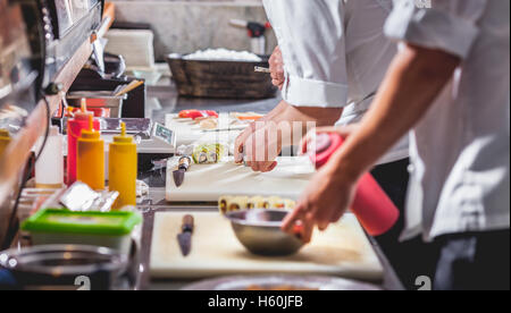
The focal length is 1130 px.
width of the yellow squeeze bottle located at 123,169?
0.2 feet

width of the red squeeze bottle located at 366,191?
0.2 feet

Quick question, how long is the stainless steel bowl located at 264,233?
0.5 feet

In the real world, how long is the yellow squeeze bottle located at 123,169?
0.6 feet

